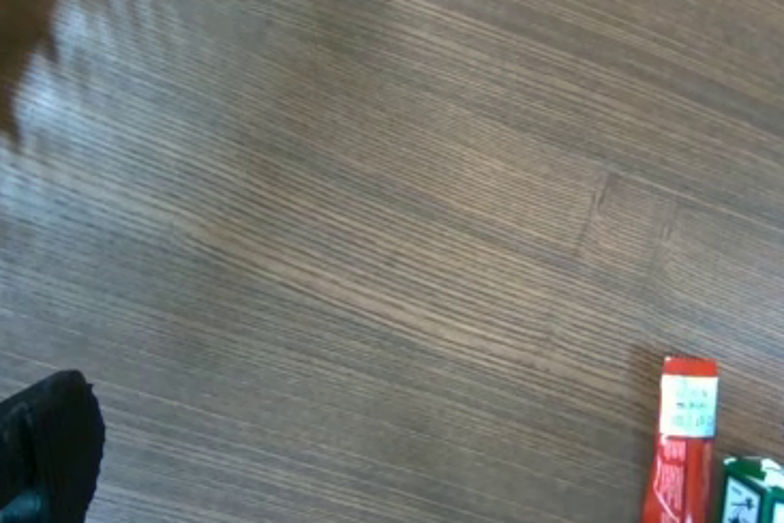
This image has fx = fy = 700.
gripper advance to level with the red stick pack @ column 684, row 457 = 0.15m.
